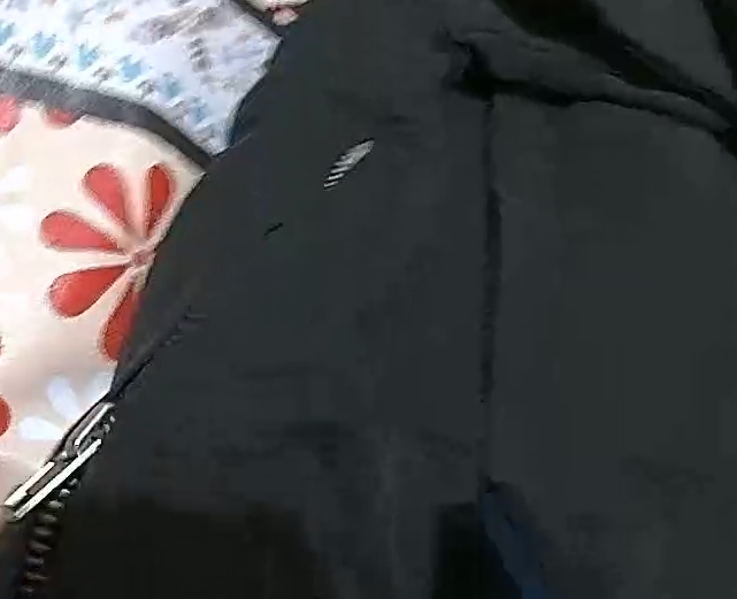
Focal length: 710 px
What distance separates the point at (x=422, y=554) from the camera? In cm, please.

12.2 centimeters

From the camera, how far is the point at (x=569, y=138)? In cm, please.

19.5 centimeters

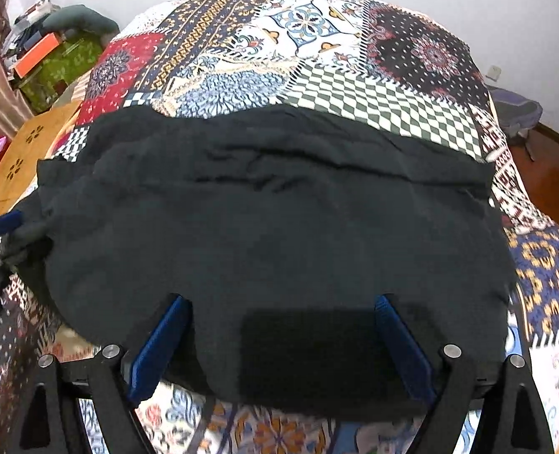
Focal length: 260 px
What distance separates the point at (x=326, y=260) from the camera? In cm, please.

13.1 centimeters

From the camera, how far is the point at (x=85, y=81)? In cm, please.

64.3 centimeters

